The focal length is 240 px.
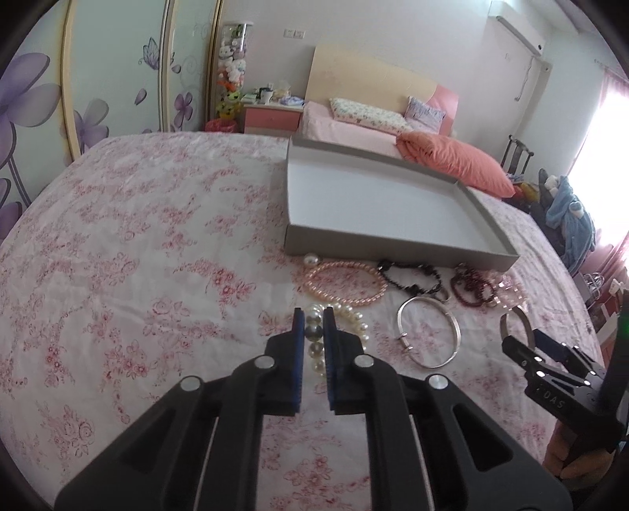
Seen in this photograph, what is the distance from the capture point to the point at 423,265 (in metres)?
0.24

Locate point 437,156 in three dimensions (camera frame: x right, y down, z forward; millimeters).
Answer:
(638, -517, 1050)

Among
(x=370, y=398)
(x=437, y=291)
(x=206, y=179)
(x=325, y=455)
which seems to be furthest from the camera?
(x=206, y=179)

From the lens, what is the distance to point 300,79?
172.5 cm

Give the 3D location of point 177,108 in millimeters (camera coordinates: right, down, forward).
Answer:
(-933, -1013, 1229)

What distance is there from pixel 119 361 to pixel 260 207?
0.20 metres

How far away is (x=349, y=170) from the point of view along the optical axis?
0.36 metres

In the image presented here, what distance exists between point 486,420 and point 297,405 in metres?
0.06

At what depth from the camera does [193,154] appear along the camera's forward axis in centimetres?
31.9

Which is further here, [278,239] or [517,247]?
[517,247]

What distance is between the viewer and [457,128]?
2059 mm

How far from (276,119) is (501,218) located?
177.8 cm

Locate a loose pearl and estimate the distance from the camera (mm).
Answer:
(311, 260), 210 mm

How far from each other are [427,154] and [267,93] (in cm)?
136.4

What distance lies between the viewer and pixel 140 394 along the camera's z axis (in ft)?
0.35

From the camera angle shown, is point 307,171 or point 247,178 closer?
point 247,178

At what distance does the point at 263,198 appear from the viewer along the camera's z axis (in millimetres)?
269

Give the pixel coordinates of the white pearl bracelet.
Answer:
[356,314]

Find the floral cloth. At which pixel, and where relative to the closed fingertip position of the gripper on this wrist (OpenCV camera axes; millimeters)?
(137,255), offset (-161, -36, 48)

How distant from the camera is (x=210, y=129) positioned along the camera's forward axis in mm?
1609
